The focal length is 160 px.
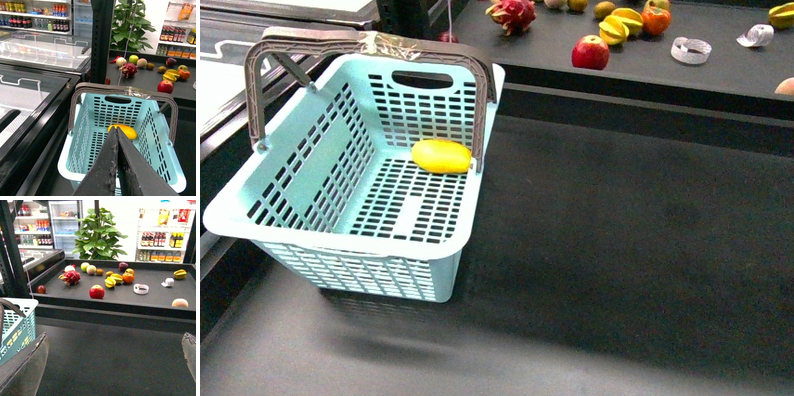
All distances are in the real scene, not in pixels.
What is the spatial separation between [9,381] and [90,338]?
67.8cm

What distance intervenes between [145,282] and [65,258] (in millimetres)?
854

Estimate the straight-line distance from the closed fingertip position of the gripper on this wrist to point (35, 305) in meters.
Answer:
0.544

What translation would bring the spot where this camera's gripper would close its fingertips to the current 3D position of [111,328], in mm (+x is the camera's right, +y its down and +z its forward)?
(55, 124, 677)

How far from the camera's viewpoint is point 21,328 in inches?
21.15

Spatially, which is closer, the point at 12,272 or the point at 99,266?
the point at 12,272

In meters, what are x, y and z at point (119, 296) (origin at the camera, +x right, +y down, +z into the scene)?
(0.143, -0.009, 1.061)

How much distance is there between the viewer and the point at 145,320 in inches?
29.20

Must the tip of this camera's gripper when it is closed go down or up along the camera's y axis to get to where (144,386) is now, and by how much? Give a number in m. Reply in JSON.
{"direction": "down", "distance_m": 0.269}

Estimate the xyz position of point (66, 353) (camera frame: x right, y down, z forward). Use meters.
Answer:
(-0.127, 0.225, 0.652)

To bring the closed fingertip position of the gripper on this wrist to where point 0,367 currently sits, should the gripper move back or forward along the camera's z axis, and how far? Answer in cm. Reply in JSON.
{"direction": "back", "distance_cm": 3.3}

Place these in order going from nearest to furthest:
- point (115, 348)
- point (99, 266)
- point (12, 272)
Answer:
point (115, 348) < point (12, 272) < point (99, 266)

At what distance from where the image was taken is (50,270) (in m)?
1.326

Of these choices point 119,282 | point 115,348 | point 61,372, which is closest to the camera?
point 61,372

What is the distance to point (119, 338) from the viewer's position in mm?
718

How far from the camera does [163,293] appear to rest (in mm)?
1086

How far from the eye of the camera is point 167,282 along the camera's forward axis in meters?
1.182

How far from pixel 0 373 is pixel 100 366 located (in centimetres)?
57.9

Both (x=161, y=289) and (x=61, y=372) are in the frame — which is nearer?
(x=61, y=372)

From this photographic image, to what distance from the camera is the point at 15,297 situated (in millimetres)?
923

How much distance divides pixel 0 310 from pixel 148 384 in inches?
19.94

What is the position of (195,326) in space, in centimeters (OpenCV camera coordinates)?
(43.3, 12.6, 71.0)

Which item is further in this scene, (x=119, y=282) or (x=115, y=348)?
(x=119, y=282)

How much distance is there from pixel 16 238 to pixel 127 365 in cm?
78.6

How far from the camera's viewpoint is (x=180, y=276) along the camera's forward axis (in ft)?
4.232

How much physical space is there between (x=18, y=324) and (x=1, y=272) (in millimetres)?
478

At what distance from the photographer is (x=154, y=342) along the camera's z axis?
69.1 centimetres
